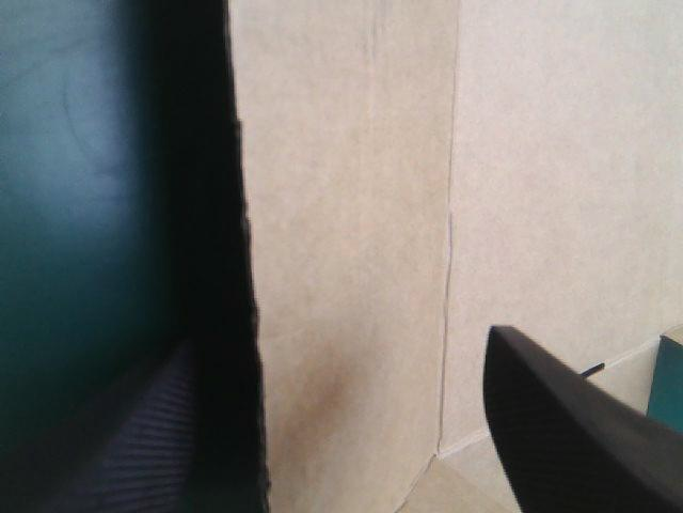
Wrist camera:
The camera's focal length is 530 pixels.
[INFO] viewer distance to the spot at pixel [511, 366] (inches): 4.0
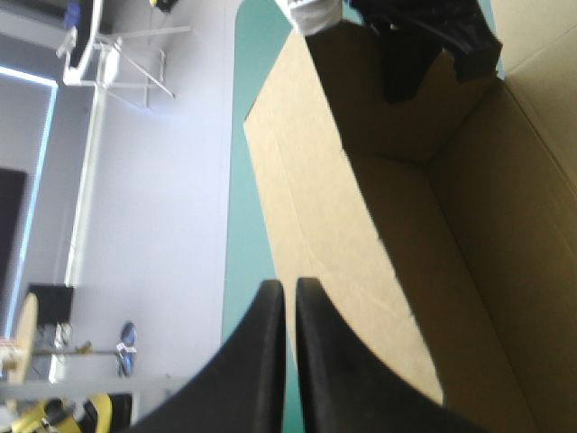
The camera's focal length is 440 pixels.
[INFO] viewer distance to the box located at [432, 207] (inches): 15.2
